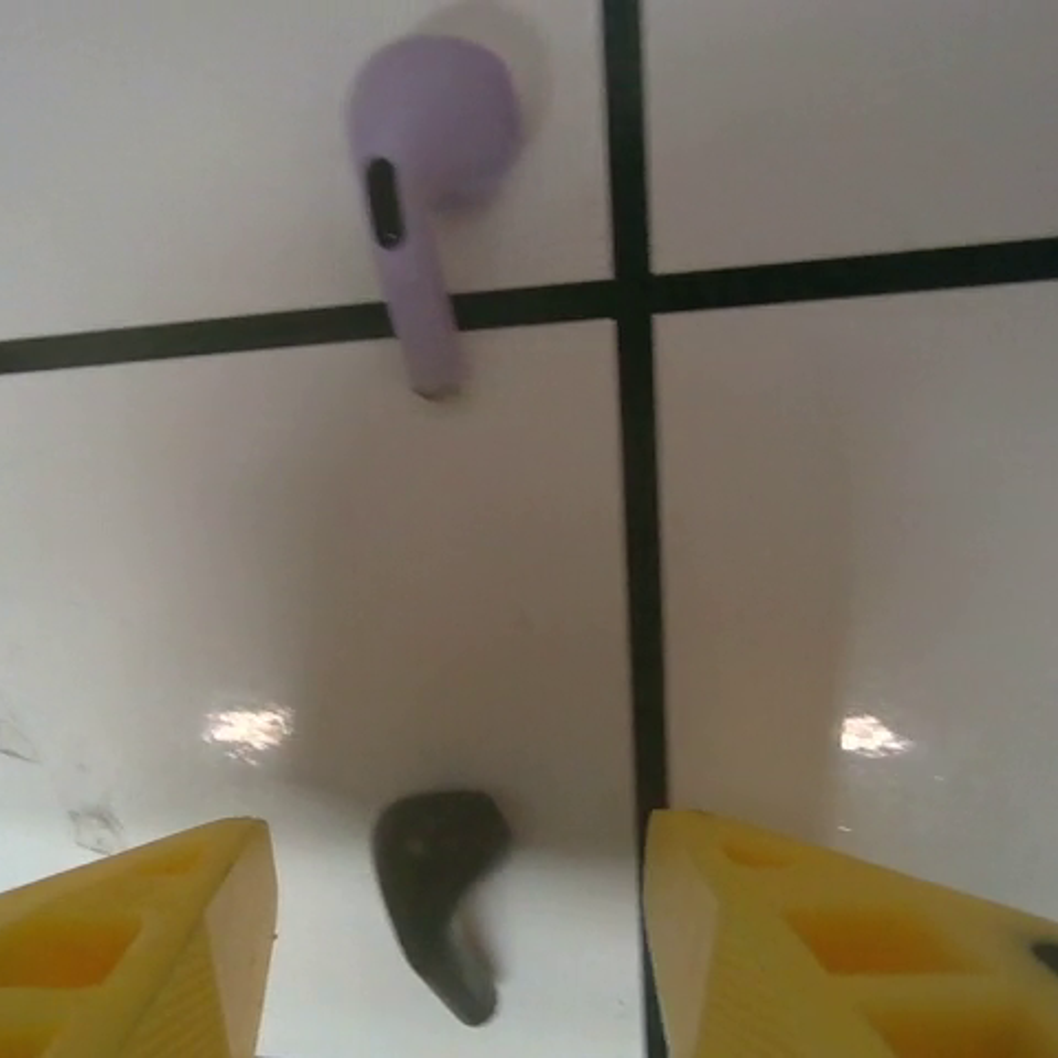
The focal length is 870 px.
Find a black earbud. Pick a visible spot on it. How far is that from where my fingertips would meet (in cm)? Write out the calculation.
Where the fingertips would meet: pixel (459, 859), depth ≈ 9.3 cm
Black earbud: pixel (441, 878), depth ≈ 10.3 cm
Ahead = object depth - fingertip depth = 10.3 - 9.3 = 1.0 cm
Right of the fingertips ≈ -0.2 cm
Down from the fingertips ≈ 0.6 cm
Total distance = sqrt(ahead^2 + right^2 + down^2) = sqrt(1.0^2 + (-0.2)^2 + 0.6^2) = 1.2 cm
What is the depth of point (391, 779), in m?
0.107
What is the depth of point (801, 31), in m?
0.081
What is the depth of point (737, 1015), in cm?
6.6
